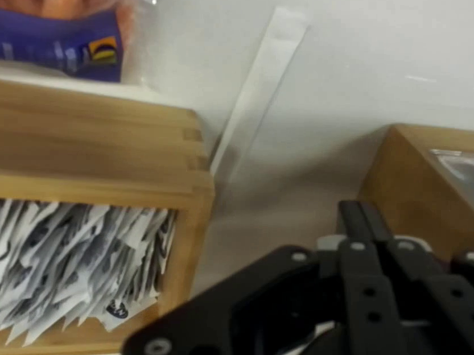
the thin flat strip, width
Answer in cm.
1.5cm
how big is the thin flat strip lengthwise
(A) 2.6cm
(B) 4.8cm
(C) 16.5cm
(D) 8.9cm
(D) 8.9cm
